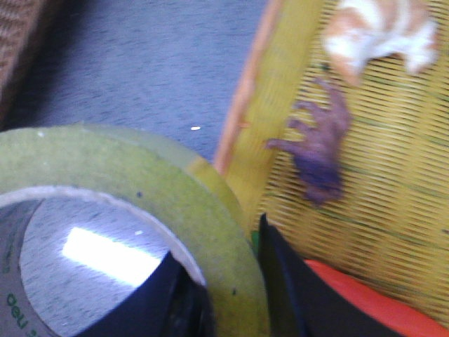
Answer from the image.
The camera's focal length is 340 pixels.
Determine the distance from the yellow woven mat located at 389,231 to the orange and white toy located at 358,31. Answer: I get 17.6cm.
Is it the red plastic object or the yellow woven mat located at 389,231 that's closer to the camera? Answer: That's the red plastic object.
